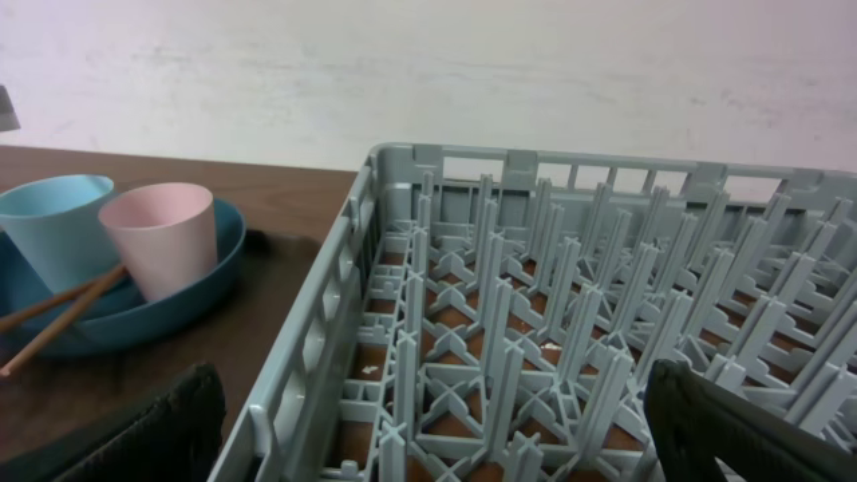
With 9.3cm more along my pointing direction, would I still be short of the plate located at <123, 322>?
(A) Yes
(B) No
(A)
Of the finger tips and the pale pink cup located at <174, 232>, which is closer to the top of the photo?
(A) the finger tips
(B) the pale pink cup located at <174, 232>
(B)
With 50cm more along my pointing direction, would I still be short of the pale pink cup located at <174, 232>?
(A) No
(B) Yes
(A)
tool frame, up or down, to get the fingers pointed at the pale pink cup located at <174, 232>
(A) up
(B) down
(B)
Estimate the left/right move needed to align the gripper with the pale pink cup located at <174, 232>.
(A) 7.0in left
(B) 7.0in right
(A)
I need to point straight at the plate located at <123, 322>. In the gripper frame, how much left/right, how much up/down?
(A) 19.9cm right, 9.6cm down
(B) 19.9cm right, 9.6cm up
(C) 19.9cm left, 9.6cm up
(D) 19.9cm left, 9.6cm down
(D)
